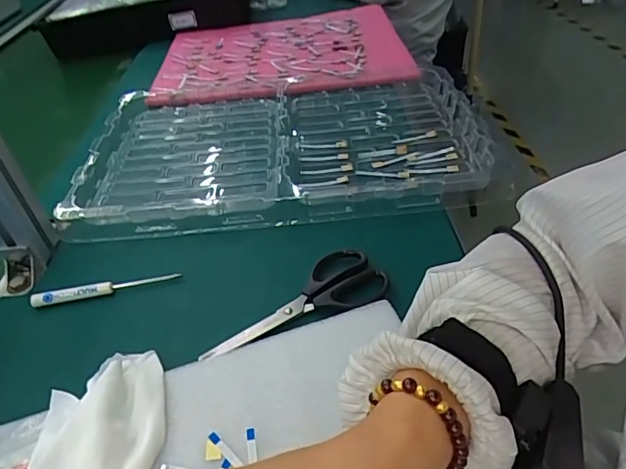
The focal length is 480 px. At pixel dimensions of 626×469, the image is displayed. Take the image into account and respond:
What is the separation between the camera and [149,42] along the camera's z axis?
99.6 cm

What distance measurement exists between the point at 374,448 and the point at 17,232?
0.395 metres

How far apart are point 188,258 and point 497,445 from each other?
0.327 meters

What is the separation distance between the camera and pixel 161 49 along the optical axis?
96.5cm

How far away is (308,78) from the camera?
0.719 m

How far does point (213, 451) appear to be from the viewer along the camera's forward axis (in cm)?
30.6

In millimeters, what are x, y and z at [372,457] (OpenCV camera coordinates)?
(26, 100, 213)

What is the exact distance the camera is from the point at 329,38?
825 millimetres

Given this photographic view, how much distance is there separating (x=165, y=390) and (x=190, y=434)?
0.040m

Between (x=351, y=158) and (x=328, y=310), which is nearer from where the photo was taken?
(x=328, y=310)

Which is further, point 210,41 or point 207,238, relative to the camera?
point 210,41

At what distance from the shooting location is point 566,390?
0.283 meters

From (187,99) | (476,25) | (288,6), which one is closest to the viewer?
(187,99)

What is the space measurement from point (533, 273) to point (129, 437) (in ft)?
0.929

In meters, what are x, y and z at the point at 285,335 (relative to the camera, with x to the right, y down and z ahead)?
(-0.021, 0.078, 0.371)

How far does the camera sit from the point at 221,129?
659 mm

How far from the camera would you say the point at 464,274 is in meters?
0.309

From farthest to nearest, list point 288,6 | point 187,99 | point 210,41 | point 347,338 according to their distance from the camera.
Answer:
point 288,6, point 210,41, point 187,99, point 347,338

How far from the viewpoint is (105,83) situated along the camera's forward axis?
956 millimetres

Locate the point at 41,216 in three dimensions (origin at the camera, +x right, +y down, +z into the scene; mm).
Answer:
(-268, -18, 471)

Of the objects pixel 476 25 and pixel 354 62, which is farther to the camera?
pixel 476 25

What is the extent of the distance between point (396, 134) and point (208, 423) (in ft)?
1.316

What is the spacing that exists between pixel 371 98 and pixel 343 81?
0.226 feet
